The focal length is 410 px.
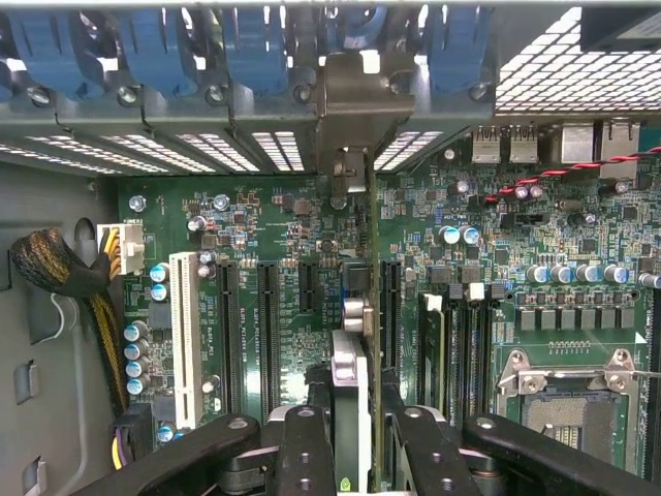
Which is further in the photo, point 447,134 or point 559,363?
point 559,363

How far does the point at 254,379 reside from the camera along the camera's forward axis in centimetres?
21.0

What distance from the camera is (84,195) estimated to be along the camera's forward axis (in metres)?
0.186

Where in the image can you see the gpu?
[351, 388]

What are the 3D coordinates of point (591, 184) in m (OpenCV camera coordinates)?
(0.134, -0.035, 0.206)

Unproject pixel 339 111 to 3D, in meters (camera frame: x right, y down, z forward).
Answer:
(0.002, -0.033, 0.094)

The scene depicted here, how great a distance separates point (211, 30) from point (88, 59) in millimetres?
26

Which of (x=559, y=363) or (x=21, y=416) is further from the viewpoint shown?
(x=559, y=363)

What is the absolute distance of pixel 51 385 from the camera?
0.533ft

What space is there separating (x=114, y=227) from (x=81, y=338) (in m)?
0.053

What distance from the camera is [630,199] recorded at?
20.7 cm

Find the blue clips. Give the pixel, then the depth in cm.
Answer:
[253,47], 8.1 cm

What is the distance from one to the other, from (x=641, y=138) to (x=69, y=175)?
264 mm

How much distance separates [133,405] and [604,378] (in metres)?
0.246

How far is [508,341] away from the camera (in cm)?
21.1

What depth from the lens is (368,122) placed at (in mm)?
101

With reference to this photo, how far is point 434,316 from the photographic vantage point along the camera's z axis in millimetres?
188

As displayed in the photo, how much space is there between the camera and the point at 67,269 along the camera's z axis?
13.9 cm

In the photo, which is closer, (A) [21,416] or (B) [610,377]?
(A) [21,416]

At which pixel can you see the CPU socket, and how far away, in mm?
(573, 398), 212 mm
